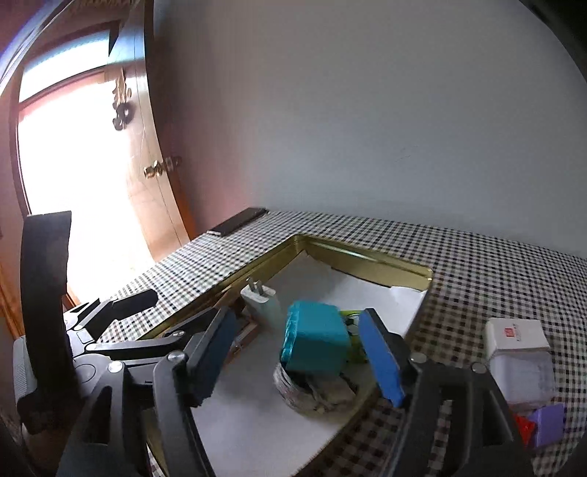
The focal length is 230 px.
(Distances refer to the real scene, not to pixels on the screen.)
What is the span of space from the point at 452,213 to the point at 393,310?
0.27m

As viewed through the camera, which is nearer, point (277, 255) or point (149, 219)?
point (277, 255)

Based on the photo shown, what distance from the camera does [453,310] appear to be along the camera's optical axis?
0.668 feet

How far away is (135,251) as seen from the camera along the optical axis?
3.805ft

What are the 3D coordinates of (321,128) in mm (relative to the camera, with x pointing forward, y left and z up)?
(436, -56, 268)

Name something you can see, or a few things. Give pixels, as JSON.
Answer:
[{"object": "purple block", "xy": [548, 422]}, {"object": "white box", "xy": [517, 352]}]

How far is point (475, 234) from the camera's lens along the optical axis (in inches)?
12.66

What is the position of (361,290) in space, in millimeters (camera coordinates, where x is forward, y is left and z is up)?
(259, -78, -46)

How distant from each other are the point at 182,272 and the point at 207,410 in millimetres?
292

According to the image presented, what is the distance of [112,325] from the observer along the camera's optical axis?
274 millimetres

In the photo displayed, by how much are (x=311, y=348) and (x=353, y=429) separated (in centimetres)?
8.0

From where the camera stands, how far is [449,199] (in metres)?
0.34

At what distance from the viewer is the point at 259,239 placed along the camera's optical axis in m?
0.45

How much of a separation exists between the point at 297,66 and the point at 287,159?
24.1 centimetres

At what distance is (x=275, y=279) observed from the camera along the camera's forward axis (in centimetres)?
29.3

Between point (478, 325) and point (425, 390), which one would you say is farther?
point (478, 325)

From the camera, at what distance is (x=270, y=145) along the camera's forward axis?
53.5cm

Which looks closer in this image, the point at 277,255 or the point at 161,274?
the point at 277,255
